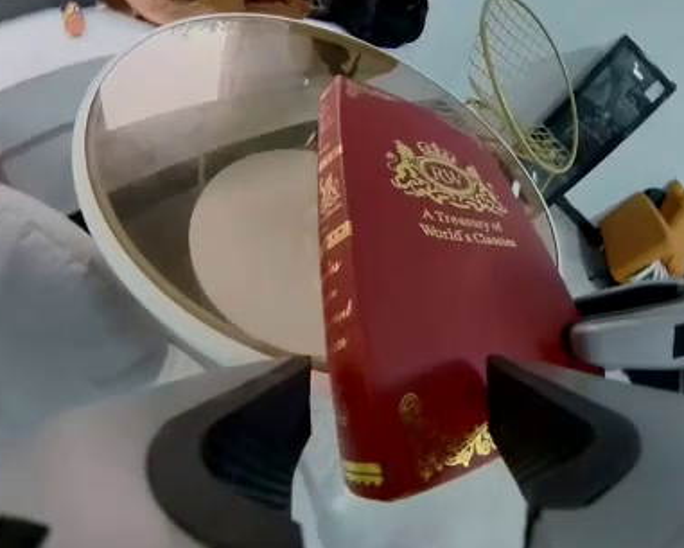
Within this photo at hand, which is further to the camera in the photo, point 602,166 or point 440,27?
point 602,166

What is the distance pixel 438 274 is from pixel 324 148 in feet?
0.338

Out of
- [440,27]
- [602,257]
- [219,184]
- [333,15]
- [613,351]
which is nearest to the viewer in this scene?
[613,351]

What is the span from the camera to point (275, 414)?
3.01 inches

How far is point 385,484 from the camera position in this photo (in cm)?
8.4

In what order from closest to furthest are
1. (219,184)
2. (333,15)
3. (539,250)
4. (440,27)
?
(539,250)
(219,184)
(333,15)
(440,27)

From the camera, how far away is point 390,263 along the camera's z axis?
119 millimetres

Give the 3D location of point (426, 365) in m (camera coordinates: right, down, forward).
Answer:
(0.032, 0.037, 0.104)

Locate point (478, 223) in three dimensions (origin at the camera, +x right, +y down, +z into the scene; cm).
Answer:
(7.2, -2.6, 12.9)

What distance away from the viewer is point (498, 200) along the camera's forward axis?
0.529ft

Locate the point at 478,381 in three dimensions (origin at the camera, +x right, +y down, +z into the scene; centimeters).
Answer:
(5.8, 5.0, 10.9)

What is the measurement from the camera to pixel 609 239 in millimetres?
1193

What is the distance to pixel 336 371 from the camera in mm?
106

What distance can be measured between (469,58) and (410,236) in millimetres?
1760

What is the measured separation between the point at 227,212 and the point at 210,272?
4.46 inches

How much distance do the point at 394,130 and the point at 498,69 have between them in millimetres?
1884

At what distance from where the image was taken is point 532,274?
0.148 metres

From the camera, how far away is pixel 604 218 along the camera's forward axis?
4.432 ft

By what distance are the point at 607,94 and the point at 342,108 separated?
158.1cm

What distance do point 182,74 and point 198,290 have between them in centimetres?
29.3

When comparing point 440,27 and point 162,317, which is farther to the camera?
point 440,27

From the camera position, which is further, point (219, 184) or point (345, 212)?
point (219, 184)

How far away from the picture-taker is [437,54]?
3.030ft
